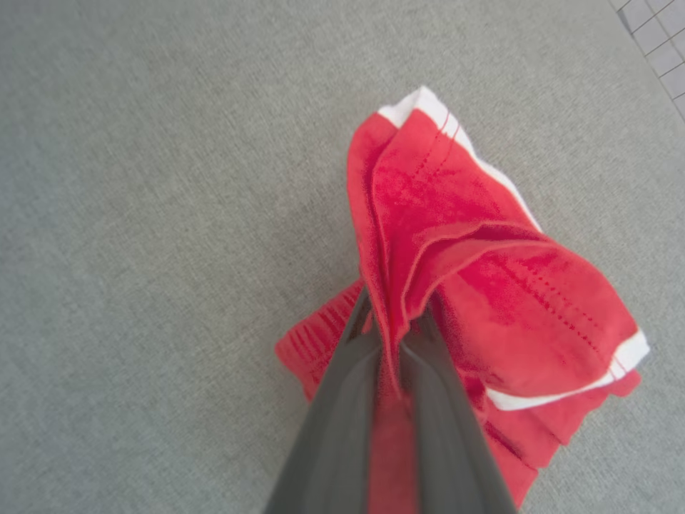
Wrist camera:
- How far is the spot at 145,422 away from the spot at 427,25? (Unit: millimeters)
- 247 millimeters
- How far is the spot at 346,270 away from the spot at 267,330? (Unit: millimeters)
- 46 millimeters
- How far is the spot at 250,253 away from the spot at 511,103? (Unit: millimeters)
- 168 millimeters
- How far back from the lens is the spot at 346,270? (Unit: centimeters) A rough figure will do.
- 17 centimeters
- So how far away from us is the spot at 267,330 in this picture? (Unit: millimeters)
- 167 millimeters
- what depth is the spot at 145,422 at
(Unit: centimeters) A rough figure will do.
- 16 centimeters
